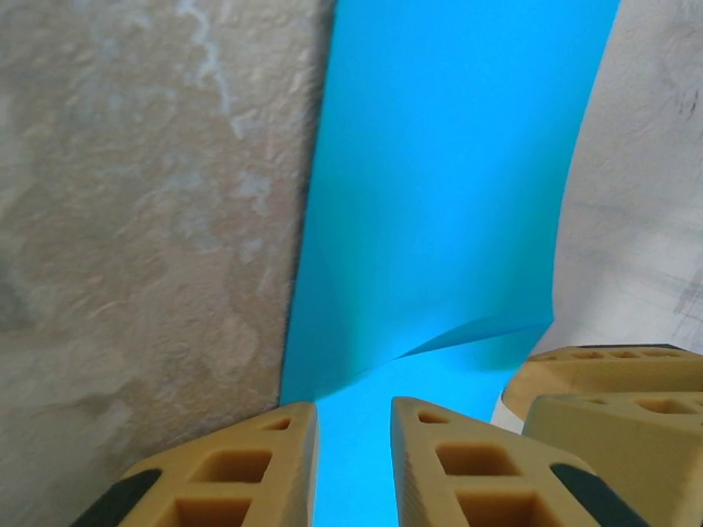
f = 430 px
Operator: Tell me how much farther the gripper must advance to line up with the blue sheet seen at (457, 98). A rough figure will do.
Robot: 26 millimetres
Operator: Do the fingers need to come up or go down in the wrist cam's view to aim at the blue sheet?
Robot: up
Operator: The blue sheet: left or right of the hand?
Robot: right
